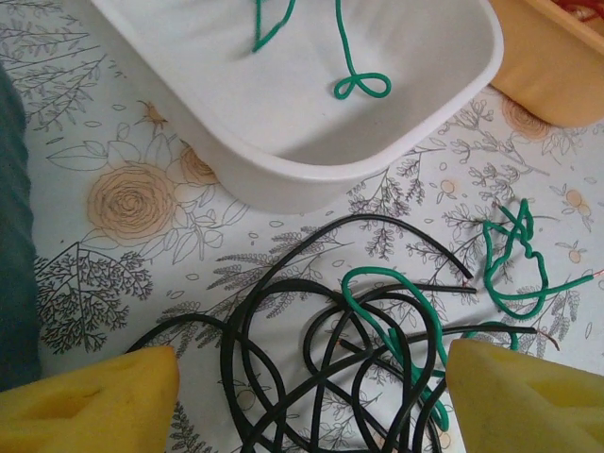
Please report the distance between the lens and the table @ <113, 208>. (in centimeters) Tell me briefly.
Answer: The table @ <113, 208> has a depth from the camera of 17.0 cm.
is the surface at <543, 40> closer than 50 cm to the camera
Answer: yep
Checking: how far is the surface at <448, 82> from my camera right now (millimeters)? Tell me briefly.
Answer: The surface at <448, 82> sits 196 mm from the camera.
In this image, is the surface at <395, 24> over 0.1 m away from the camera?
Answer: yep
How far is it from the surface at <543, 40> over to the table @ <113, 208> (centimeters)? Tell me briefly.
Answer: From the surface at <543, 40> to the table @ <113, 208> it is 24.9 cm.
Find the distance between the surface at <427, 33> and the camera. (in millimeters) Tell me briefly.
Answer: The camera sees the surface at <427, 33> at a depth of 208 mm.
